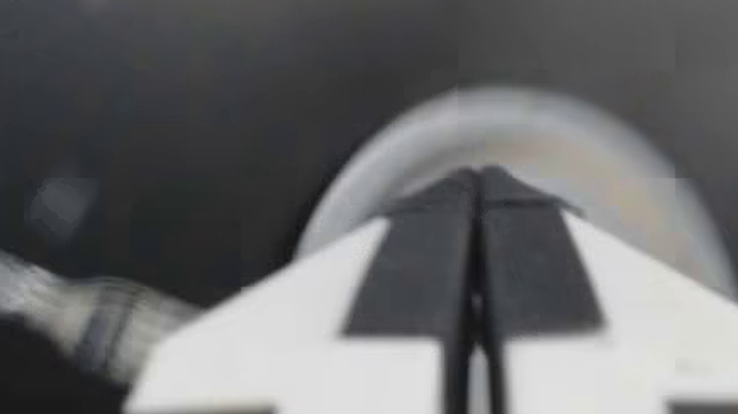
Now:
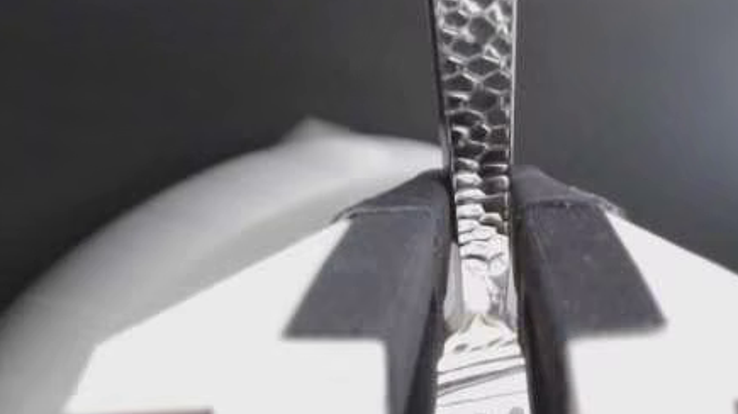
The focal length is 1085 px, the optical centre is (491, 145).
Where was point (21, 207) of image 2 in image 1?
[332, 85]
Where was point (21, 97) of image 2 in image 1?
[319, 26]
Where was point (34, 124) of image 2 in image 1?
[329, 40]
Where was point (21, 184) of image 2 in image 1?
[329, 72]
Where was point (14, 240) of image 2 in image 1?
[332, 103]
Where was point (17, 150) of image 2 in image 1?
[324, 54]
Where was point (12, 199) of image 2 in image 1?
[327, 81]
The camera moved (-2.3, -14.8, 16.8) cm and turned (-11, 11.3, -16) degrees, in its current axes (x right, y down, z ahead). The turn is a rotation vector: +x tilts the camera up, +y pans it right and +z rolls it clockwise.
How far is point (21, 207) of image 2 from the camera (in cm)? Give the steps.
Same point in image 1: (332, 85)
Lens distortion: small
With the camera's turn undone = (332, 85) rotated by (11, -11.3, 16) degrees = (152, -212)
Shift in y = -212 − 207 = -419 px
Pixels from centre = -212 − 145 = -357 px
Depth = (focal length × move down − pixels from centre × move ahead) ÷ shift = (1085 × (-14.8) − (-357) × 16.8) ÷ (-419) = (-16058 − (-5997.6)) ÷ (-419) = -10060.4 ÷ (-419) = 24.0 cm
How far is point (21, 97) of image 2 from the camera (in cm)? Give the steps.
Same point in image 1: (319, 26)
Lens distortion: small
With the camera's turn undone = (319, 26) rotated by (11, -11.3, 16) degrees = (153, -282)
Shift in y = -282 − 97 = -379 px
Pixels from centre = -282 − 145 = -427 px
Depth = (focal length × move down − pixels from centre × move ahead) ÷ shift = (1085 × (-14.8) − (-427) × 16.8) ÷ (-379) = (-16058 − (-7173.6)) ÷ (-379) = -8884.4 ÷ (-379) = 23.4 cm
